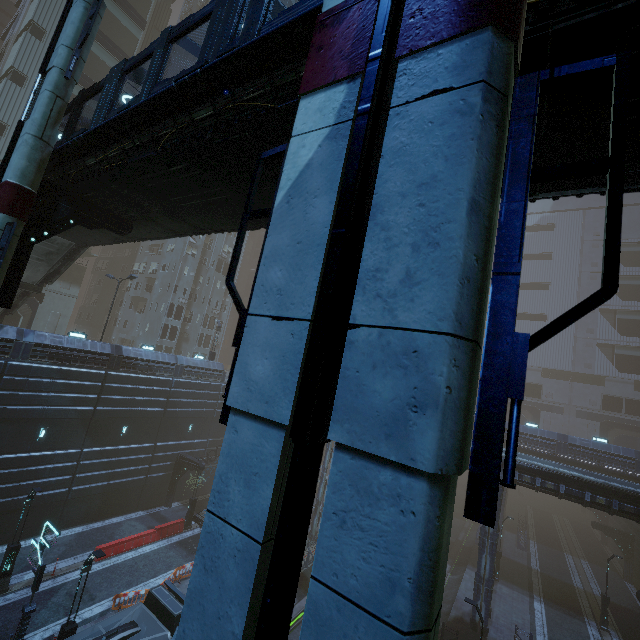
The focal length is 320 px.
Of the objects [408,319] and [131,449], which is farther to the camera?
[131,449]

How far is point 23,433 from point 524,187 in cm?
3023

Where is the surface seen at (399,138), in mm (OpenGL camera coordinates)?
(682, 1558, -2746)

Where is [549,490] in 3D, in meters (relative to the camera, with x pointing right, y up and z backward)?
(15.99, -11.88, -22.30)

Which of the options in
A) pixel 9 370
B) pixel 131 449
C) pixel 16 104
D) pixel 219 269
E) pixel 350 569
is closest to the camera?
pixel 350 569

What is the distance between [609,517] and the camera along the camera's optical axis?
4450cm

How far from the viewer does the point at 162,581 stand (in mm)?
20922

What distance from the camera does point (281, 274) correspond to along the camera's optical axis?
3072 mm

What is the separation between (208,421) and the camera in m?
34.4

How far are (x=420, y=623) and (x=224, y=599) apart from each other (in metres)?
1.58

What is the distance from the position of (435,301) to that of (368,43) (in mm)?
2806

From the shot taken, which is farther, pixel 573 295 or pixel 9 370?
pixel 573 295

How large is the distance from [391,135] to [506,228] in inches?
50.0

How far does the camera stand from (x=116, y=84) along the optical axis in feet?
35.6

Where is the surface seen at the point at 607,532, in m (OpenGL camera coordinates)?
(32.37, -23.93, -36.03)

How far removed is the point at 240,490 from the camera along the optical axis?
2768 mm

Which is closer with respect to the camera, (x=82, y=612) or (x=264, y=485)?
(x=264, y=485)

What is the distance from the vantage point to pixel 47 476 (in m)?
22.8

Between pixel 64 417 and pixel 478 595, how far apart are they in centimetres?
3222

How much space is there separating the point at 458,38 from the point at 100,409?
101ft

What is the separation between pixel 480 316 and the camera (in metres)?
2.27

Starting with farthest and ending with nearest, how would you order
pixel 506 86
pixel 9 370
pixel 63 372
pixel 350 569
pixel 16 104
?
pixel 16 104 → pixel 63 372 → pixel 9 370 → pixel 506 86 → pixel 350 569

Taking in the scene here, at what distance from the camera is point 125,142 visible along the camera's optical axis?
9500 millimetres
